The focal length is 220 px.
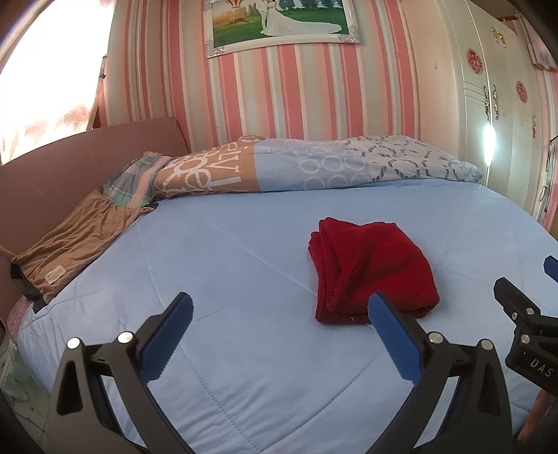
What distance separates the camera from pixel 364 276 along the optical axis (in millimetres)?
338

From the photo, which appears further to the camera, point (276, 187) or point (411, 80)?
point (411, 80)

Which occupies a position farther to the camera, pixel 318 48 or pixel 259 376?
pixel 318 48

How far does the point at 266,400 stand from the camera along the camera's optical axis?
0.21 m

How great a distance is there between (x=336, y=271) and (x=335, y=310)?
74 mm

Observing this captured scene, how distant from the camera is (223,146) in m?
1.58

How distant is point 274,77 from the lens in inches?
58.96

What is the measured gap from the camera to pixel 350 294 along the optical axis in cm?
30.8

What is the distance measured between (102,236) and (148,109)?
1353 millimetres

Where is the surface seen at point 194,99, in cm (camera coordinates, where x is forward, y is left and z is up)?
(161.2, 78.0, 120.0)

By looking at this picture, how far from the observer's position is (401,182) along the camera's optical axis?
0.86 metres

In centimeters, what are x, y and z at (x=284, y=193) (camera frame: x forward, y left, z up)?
(91.2, -2.2, 15.5)

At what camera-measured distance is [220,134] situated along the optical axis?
1.77m

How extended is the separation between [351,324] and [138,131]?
1.70 m

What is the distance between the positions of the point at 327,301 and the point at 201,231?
1.621 ft

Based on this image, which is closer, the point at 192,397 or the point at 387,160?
the point at 192,397

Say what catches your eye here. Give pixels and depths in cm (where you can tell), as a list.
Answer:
- folded red garment [373,269]: 34.7 cm
- brown garment [70,248]
- headboard [70,167]
- bed [243,349]: 28.8 cm
- rolled patterned duvet [314,167]: 89.5 cm

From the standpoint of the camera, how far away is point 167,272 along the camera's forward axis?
478 mm
